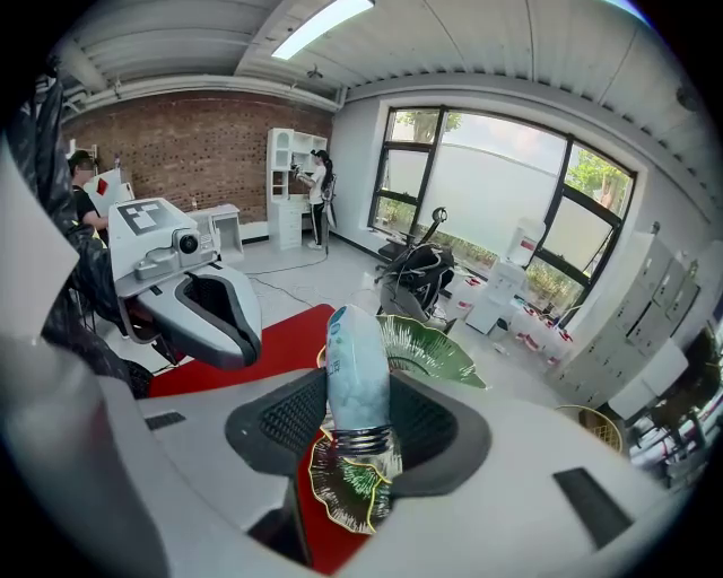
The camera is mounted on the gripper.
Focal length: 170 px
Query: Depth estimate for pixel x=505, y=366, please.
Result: 1.38 m
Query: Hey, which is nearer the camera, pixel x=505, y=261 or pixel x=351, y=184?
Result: Pixel x=505, y=261
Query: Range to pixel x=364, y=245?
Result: 3.20 m
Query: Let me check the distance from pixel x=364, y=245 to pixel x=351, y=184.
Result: 1.19 m
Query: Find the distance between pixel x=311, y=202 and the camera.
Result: 2.55 m
